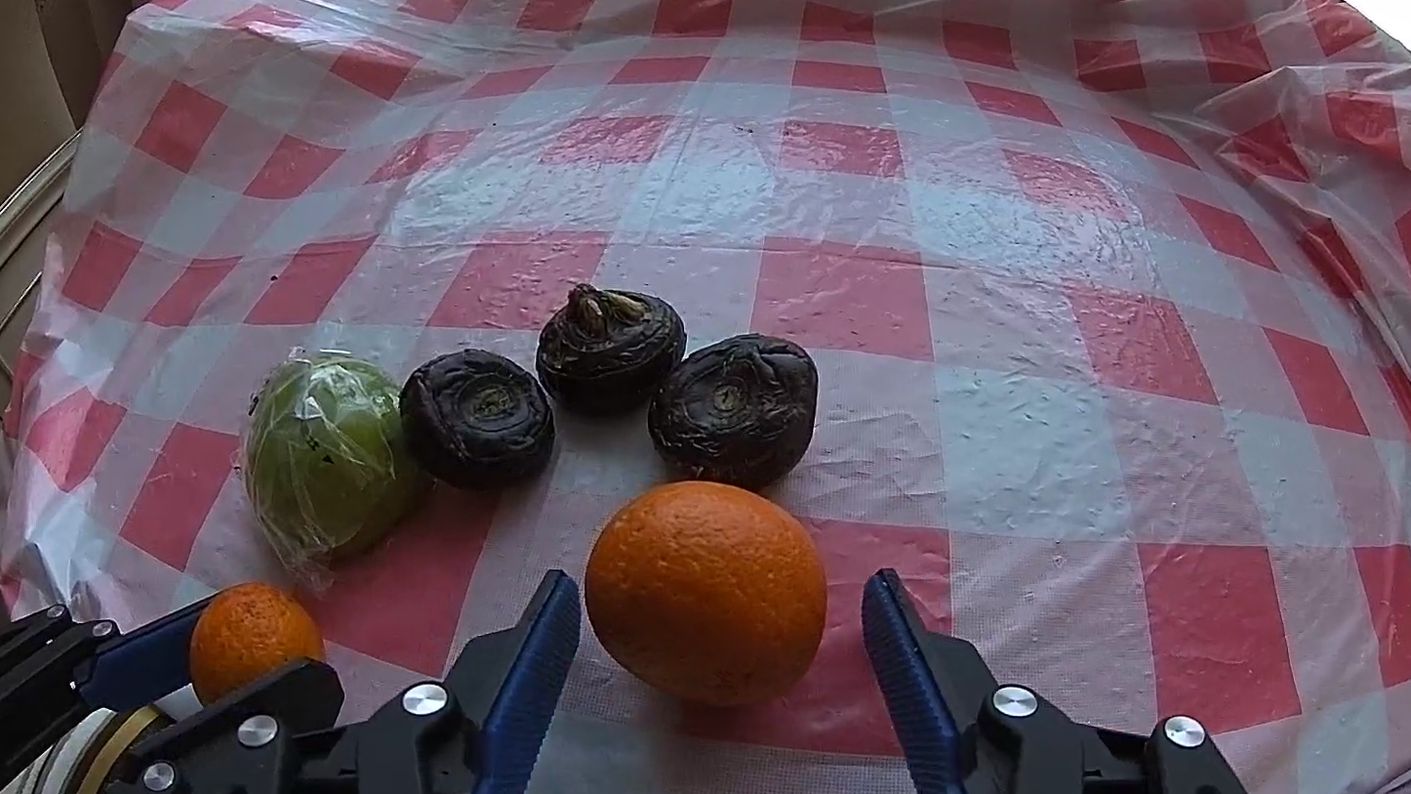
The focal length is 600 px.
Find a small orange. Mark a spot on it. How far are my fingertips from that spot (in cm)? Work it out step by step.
Where the fingertips would meet: pixel (727, 600), depth ≈ 12.9 cm
Small orange: pixel (705, 591), depth ≈ 9.3 cm
Ahead = object depth − fingertip depth = 9.3 − 12.9 = -3.6 cm
Right of the fingertips ≈ -0.4 cm
Down from the fingertips ≈ -1.2 cm
Distance = √(ahead² + right² + down²) = √((-3.6)² + (-0.4)² + (-1.2)²) = 3.8 cm
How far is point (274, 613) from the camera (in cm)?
10.1
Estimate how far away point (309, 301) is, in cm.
20.9
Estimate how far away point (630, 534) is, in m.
0.099
